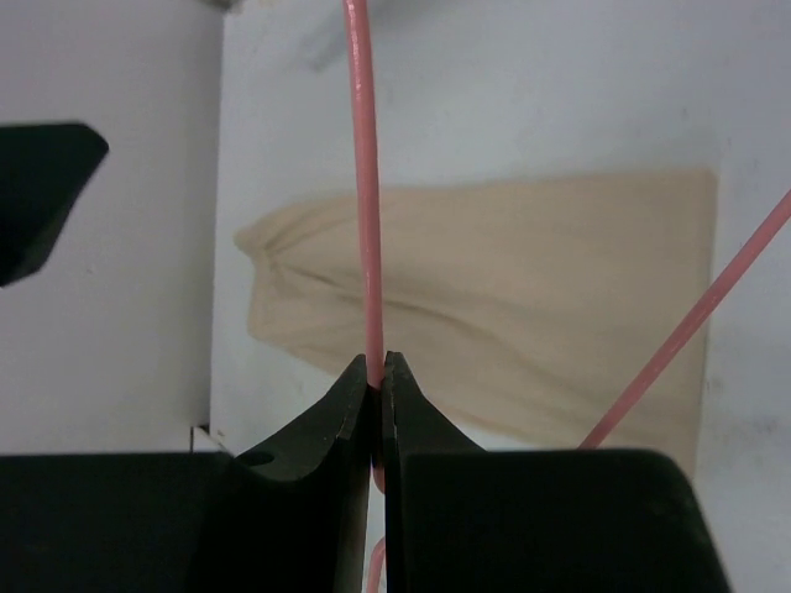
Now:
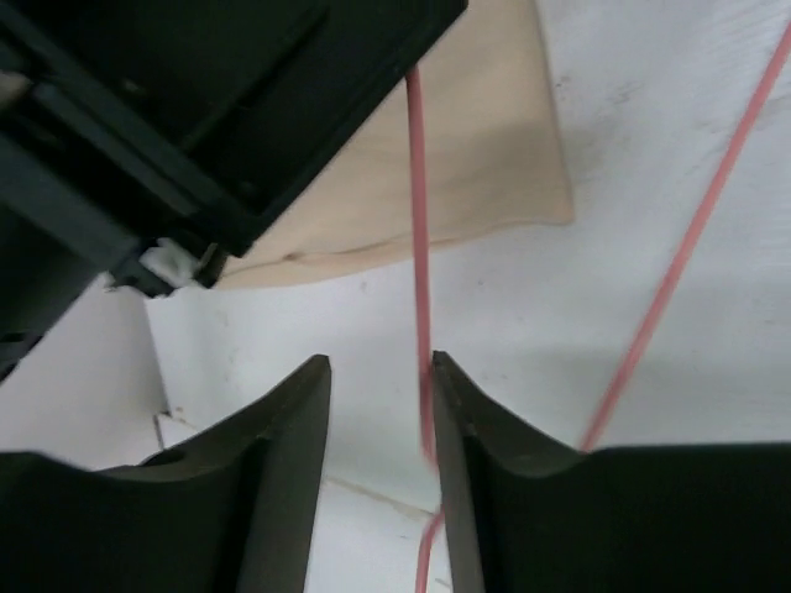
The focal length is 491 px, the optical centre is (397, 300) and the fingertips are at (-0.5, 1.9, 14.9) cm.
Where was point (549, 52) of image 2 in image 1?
[706, 362]
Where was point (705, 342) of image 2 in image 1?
out of view
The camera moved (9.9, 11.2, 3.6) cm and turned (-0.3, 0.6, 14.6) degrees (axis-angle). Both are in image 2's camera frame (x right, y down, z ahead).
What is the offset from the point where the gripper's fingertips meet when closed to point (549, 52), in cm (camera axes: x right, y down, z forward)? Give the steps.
Match in image 1: (706, 362)
Lens distortion: small
Corrected for the turn = (706, 362) rotated by (0.3, -0.6, -14.6) degrees = (704, 280)
Shift in y = 280 - 52 = 228 px
Pixels from centre = 280 - 300 = -20 px
Depth = (focal length * move down - pixels from centre * move ahead) / shift = (491 * 11.2 - (-20) * 3.6) / 228 = (5499.2 - (-72)) / 228 = 5571.2 / 228 = 24.4 cm
Right of the camera ~ 7.6 cm
Down from the camera ~ -12.5 cm
Offset = (right, down, depth) - fingertips = (7.6, -12.5, 24.4) - (-0.5, 1.9, 14.9) = (8.1, -14.4, 9.5) cm
Between the fingers? no
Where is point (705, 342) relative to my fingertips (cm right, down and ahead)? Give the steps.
Match in image 1: out of view, so can't triangulate
Depth by eye ~ 21.7 cm
Right of the camera ~ 13.8 cm
Down from the camera ~ 1.9 cm
Offset = (right, down, depth) - fingertips = (13.8, 1.9, 21.7) - (-0.5, 1.9, 14.9) = (14.3, 0.0, 6.8) cm
Between the fingers? no
